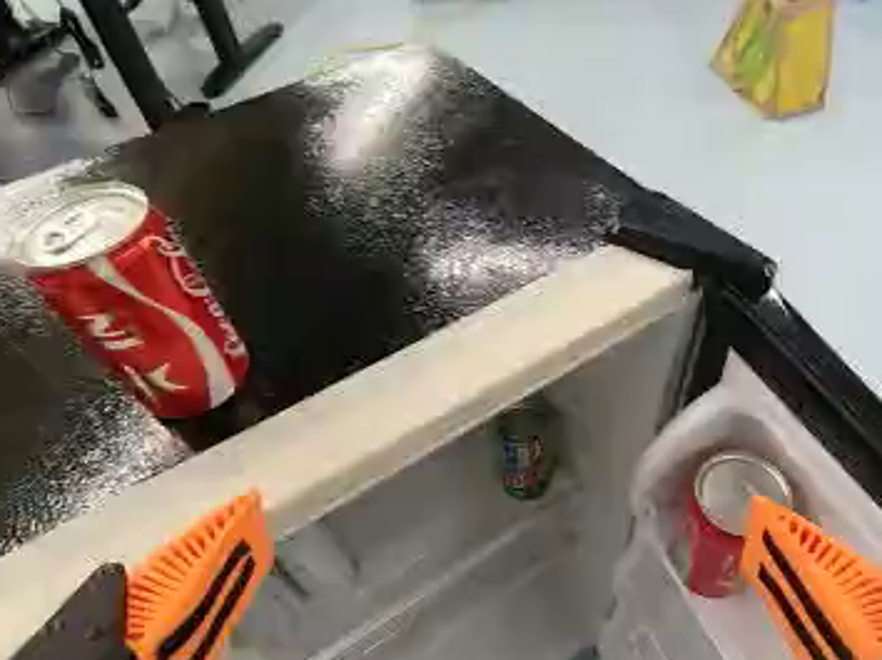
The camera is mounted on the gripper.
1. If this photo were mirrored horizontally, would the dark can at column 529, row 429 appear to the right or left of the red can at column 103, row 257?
left
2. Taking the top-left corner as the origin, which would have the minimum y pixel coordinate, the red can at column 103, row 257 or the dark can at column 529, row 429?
the red can
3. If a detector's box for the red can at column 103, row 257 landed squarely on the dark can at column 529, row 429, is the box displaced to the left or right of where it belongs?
right
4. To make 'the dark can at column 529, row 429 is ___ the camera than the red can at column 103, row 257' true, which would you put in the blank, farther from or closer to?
farther from
